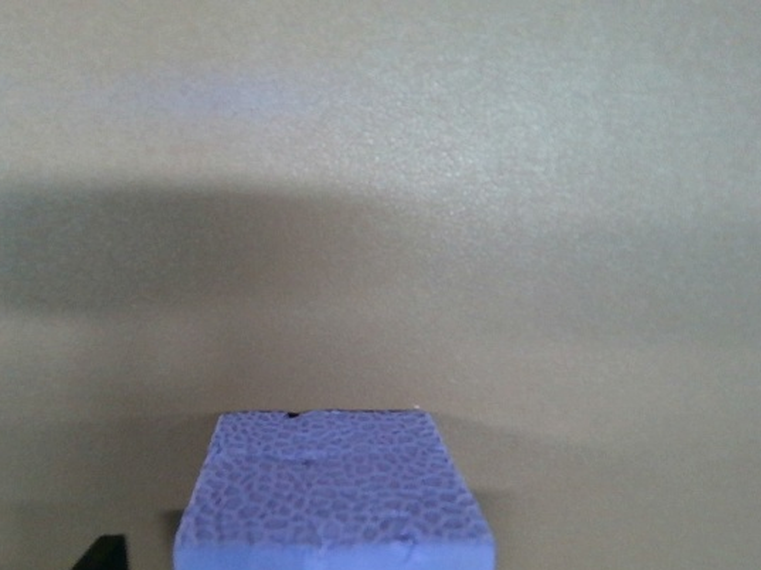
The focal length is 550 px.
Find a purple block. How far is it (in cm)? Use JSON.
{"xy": [335, 556], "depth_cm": 9.6}
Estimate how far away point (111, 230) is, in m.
0.132
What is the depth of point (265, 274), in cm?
13.5
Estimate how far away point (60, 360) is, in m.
0.141
